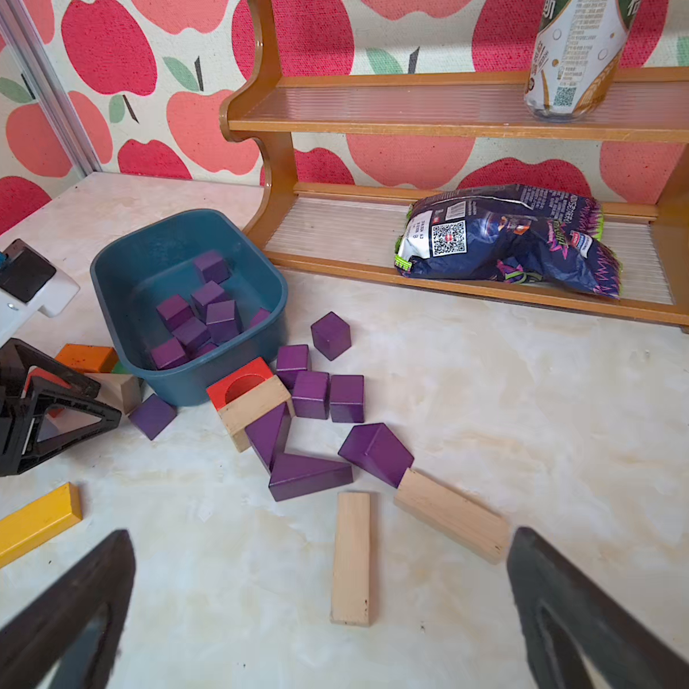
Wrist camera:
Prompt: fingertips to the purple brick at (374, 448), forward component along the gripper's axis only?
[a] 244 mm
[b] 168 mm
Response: b

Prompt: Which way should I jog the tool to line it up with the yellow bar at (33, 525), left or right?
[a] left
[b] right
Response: a

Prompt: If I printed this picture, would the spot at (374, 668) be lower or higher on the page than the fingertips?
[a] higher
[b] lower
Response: b

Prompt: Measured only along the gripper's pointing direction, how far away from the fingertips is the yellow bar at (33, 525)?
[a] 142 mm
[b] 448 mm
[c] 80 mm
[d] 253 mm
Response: a

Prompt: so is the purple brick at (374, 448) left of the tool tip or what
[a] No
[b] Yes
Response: a

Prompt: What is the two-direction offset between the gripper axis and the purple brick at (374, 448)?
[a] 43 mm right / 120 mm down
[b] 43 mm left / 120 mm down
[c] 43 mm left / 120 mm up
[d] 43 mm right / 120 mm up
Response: a

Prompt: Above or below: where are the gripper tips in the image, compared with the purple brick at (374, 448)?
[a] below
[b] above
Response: a

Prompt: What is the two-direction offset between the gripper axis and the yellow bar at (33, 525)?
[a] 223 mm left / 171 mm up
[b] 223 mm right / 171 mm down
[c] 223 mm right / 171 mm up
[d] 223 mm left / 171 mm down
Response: d

